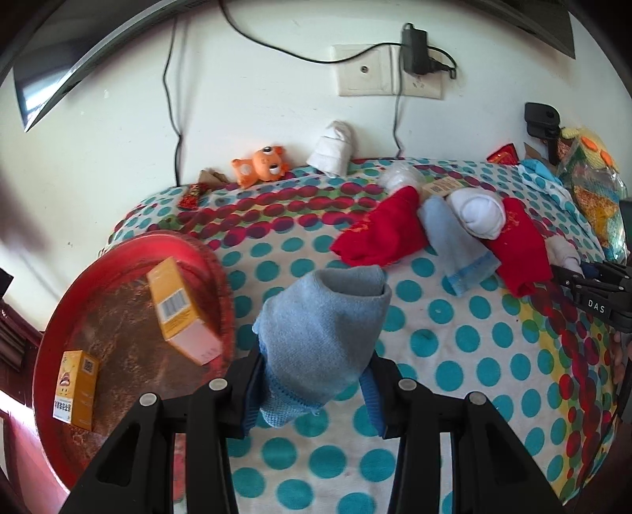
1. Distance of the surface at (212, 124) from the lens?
30.6cm.
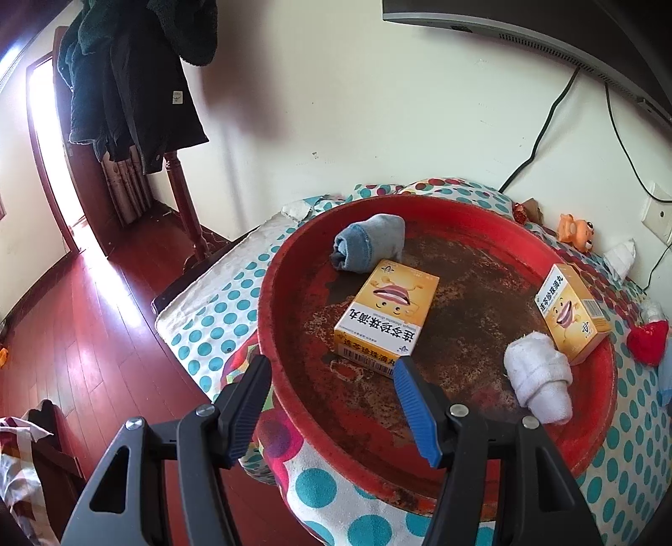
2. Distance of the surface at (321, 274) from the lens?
24.7cm.
